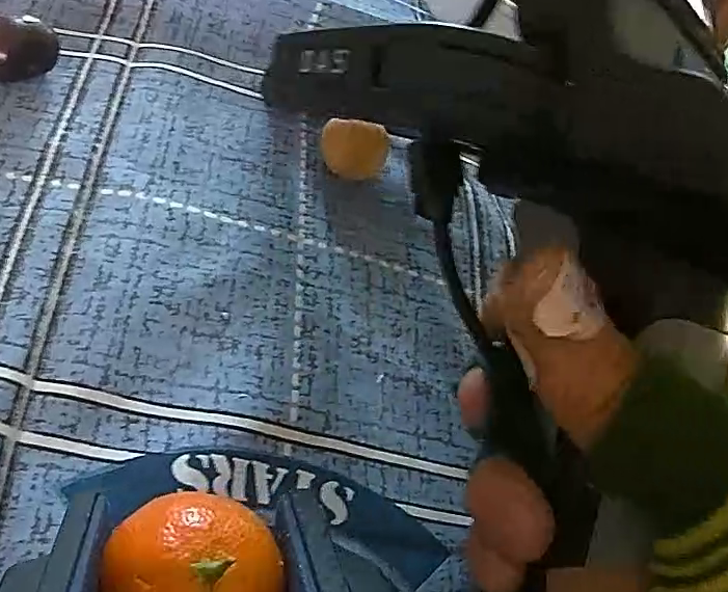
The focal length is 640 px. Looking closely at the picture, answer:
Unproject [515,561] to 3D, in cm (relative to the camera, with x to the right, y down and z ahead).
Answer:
(3.8, 6.0, 13.8)

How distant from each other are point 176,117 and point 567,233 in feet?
0.498

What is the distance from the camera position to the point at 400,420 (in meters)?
0.189

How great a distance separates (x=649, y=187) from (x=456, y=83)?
0.041 m

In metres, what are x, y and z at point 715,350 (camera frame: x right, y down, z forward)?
(0.072, 0.009, 0.114)

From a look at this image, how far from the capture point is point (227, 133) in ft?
0.739

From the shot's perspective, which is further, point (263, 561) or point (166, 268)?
point (166, 268)

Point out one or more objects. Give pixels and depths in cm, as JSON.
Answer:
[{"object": "small mandarin", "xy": [192, 587], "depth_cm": 9.0}]

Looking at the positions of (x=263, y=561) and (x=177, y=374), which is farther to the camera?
(x=177, y=374)

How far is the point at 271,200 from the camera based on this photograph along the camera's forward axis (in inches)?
8.45

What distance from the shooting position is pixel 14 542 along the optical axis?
0.400 ft

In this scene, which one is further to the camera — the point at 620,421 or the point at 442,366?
the point at 442,366

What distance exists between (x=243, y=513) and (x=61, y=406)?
2.73 inches

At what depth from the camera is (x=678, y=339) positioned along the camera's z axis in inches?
4.53

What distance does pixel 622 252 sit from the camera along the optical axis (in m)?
0.117

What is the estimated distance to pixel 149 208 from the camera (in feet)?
0.624

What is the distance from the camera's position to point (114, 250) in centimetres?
17.7

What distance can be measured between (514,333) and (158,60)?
0.182m
